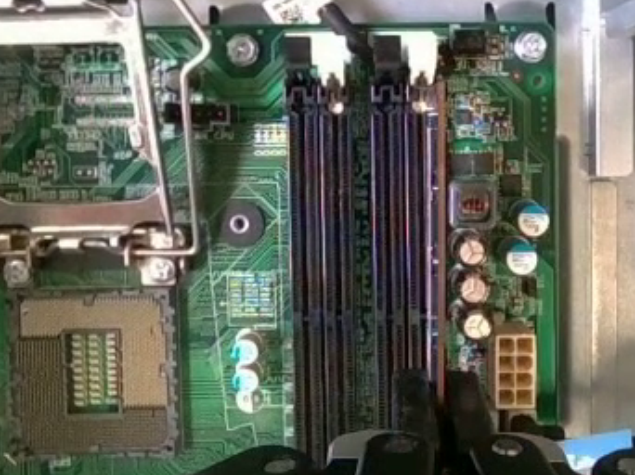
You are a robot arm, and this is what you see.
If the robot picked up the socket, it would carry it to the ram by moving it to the right in the frame.
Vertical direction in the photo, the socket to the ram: up.
